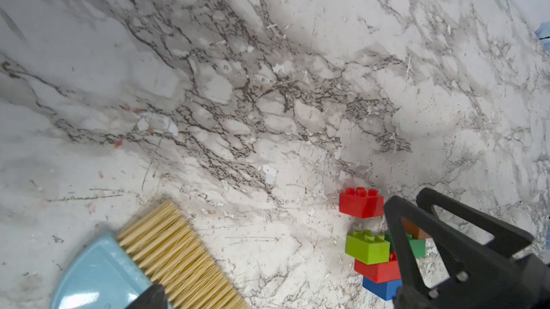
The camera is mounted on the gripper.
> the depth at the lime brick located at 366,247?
approximately 24.0 centimeters
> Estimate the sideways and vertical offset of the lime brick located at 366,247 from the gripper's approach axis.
8.7 centimeters right; 9.5 centimeters down
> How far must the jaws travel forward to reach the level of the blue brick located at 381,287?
approximately 10.9 centimeters
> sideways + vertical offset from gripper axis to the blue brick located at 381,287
10.9 centimeters right; 14.1 centimeters down
